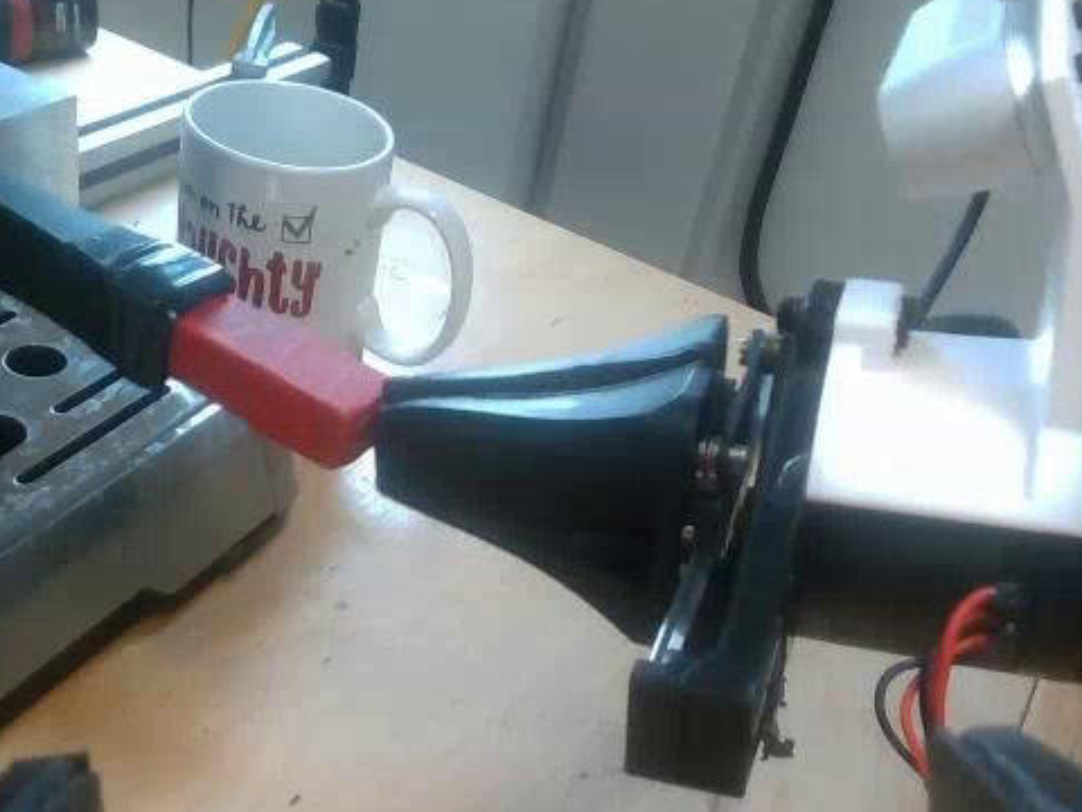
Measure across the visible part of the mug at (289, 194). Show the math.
Actual size: about 12.1 cm
Endpoints: (181, 143), (471, 282)
Size in pixels = sqrt((471 - 181)^2 + (282 - 143)^2) = 322 px
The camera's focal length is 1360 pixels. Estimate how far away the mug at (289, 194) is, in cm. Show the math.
Depth = focal length * actual size / size in pixels = 1360 * 12.1 / 322 = 51.1 cm
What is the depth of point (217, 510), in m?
0.44
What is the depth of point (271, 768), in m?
0.40
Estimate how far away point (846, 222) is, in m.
1.41
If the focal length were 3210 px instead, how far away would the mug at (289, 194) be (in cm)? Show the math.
Depth = focal length * actual size / size in pixels = 3210 * 12.1 / 322 = 120.6 cm
